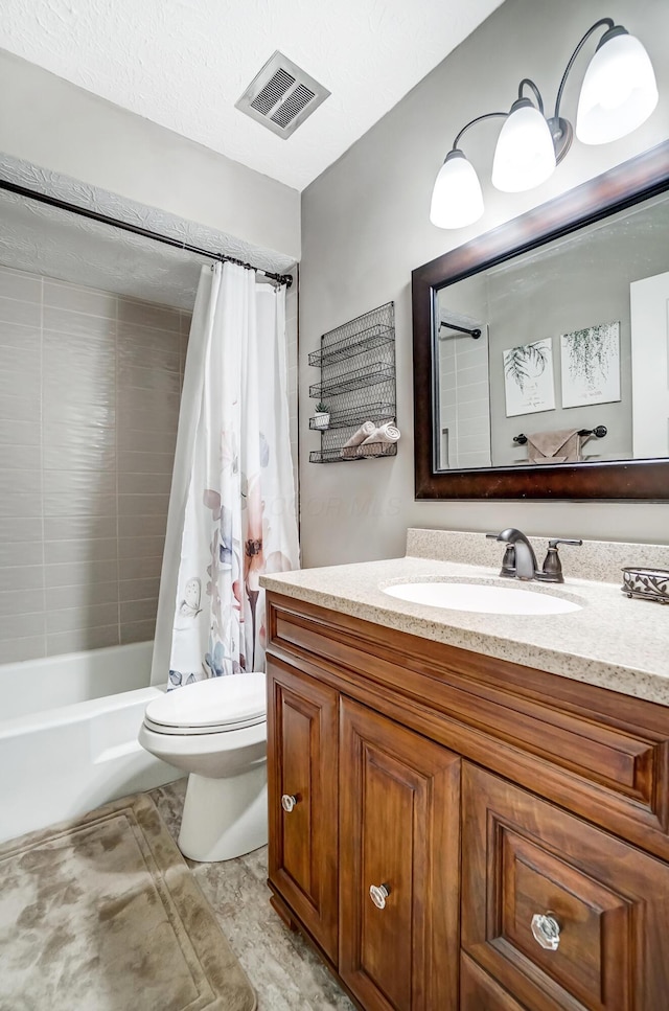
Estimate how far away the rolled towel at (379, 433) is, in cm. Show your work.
Edge pixels: (364, 438), (400, 437)
Actual span ≈ 12.1 cm
Span in pixels = √((400 - 364)² + (438 - 437)²) = 36 px
Focal length ≈ 450 px
Distance from the camera = focal length · actual span / span in pixels = 450 · 12.1 / 36 = 151.2 cm
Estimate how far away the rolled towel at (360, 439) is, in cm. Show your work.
Edge pixels: (371, 421), (344, 458)
Actual span ≈ 16.2 cm
Span in pixels = √((371 - 344)² + (458 - 421)²) = 46 px
Distance from the camera = focal length · actual span / span in pixels = 450 · 16.2 / 46 = 158.5 cm
